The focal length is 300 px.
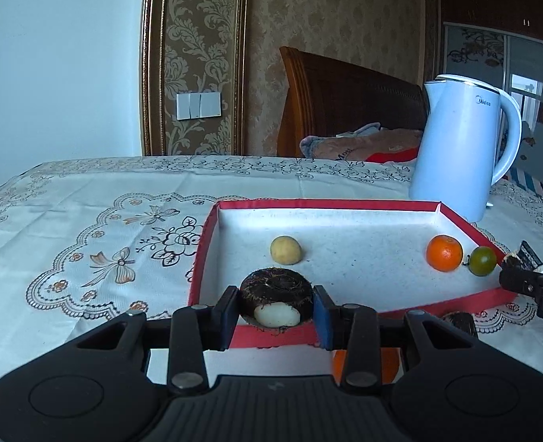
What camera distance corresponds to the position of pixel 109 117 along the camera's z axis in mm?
802

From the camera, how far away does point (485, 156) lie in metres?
0.383

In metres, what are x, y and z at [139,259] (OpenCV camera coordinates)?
(-0.140, 0.040, 0.291)

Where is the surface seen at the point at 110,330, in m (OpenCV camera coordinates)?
(-0.053, 0.036, 0.082)

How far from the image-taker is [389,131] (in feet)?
5.036

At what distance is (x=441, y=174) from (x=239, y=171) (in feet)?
1.200

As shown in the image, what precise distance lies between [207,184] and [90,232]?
0.221 m

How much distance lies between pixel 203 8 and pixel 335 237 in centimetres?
93.8

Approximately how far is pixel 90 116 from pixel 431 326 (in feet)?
3.272

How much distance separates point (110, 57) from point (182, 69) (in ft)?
0.822

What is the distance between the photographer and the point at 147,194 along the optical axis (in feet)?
1.493

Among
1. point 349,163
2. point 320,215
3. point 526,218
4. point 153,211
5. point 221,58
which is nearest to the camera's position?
point 320,215

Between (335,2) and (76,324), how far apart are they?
69.47 inches

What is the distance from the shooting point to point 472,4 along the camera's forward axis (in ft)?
7.242

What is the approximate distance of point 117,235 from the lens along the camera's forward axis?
1.094ft

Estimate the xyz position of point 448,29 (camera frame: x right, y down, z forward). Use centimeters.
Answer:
(217.8, -236.2, 261.8)

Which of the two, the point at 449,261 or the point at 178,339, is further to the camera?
the point at 449,261

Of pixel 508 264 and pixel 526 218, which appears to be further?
pixel 526 218

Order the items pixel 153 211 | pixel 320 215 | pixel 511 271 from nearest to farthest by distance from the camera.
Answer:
pixel 511 271 < pixel 320 215 < pixel 153 211

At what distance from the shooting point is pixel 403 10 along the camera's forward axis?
179.9 cm

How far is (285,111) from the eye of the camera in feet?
4.126

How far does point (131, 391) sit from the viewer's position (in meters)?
0.052

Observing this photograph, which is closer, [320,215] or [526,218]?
[320,215]
